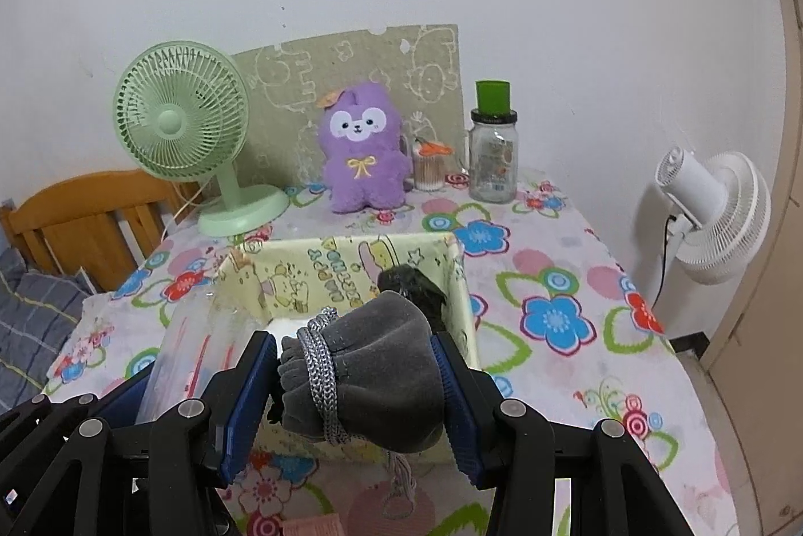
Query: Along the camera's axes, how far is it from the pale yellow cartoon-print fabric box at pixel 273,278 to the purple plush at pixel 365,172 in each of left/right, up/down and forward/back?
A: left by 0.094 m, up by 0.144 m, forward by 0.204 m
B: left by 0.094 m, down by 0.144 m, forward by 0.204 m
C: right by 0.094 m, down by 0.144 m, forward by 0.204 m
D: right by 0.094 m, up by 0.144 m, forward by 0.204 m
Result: D
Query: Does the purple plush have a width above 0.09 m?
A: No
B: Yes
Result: B
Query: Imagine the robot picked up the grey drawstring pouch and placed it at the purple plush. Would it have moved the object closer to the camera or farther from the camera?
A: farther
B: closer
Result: A
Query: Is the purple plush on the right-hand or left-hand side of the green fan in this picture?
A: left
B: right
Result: B
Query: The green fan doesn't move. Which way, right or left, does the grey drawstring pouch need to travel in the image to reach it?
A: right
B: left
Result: B
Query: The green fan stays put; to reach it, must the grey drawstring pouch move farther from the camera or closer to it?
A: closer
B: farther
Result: B
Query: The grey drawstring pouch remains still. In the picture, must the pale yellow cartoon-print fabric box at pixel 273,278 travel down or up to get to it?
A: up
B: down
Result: B
